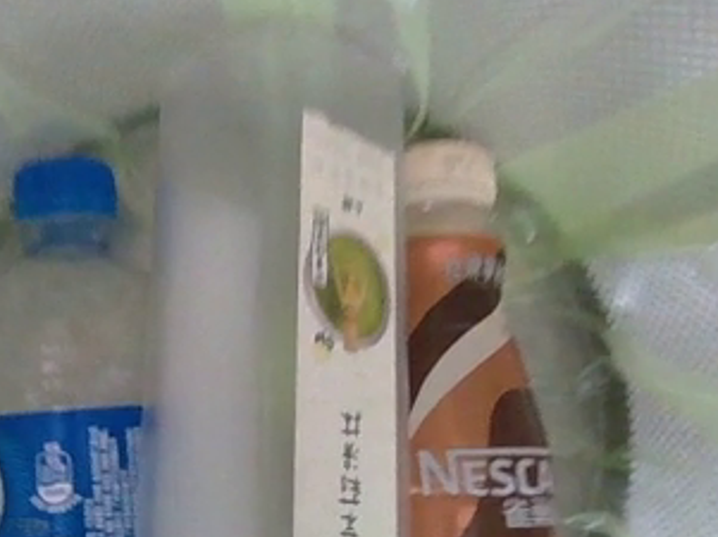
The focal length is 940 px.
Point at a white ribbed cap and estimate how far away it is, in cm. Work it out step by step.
Location: (449, 168)
Edges: (449, 142), (449, 201)
Apparent span = 201 - 142 = 59 px
Real span ≈ 1.8 cm
Distance = focal length · real span / apparent span = 940 · 1.8 / 59 = 28.7 cm
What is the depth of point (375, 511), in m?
0.218
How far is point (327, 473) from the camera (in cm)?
21.4
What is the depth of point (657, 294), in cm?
24.7
